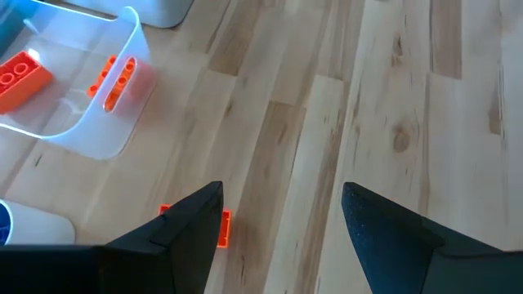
Of the white bin at pixel (37,227) and the orange block at pixel (24,76), the one closer to the gripper's fingertips is the white bin.
